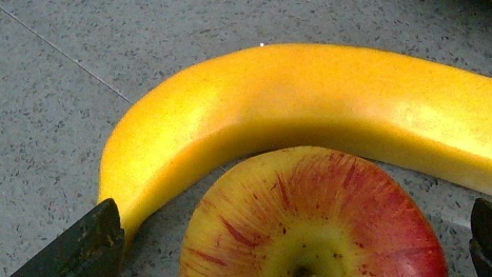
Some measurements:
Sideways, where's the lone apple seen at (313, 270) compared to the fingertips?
right by 0.6cm
